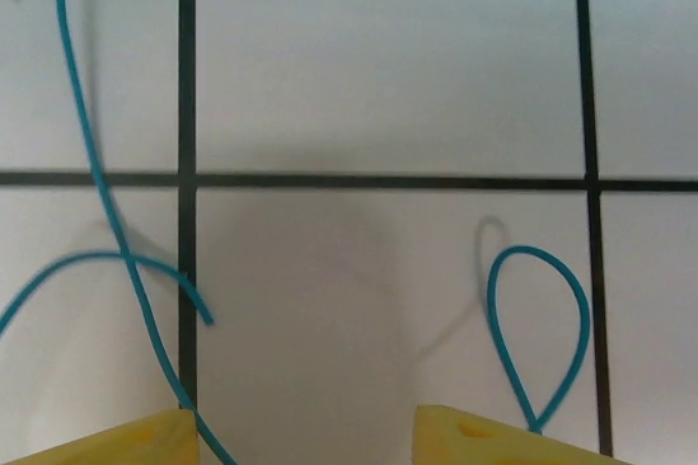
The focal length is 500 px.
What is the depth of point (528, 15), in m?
0.125
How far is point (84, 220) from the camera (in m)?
0.108
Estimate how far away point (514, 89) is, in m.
0.124
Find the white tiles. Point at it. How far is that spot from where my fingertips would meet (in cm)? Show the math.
Where the fingertips would meet: pixel (305, 434), depth ≈ 9.3 cm
White tiles: pixel (397, 66), depth ≈ 12.0 cm
Ahead = object depth − fingertip depth = 12.0 − 9.3 = 2.7 cm
Right of the fingertips ≈ 2.3 cm
Down from the fingertips ≈ -7.8 cm
Distance = √(ahead² + right² + down²) = √(2.7² + 2.3² + (-7.8)²) = 8.6 cm
